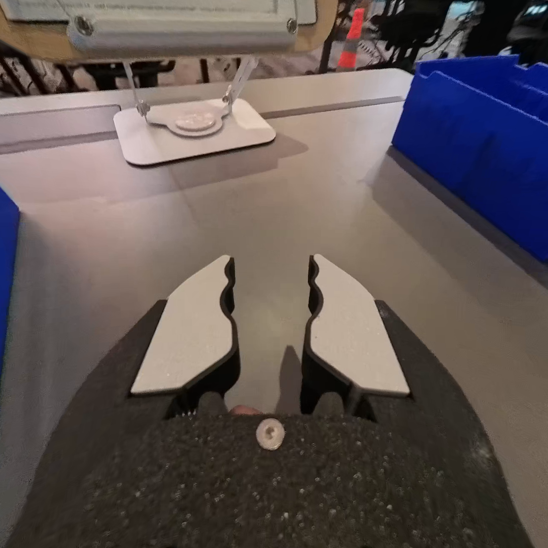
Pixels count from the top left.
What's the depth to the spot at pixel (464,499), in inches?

1.6

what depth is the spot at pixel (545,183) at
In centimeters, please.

22.8

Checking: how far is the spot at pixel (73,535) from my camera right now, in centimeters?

3.7

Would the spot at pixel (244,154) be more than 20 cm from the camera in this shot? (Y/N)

Y.

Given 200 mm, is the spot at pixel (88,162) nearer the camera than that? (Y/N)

N.

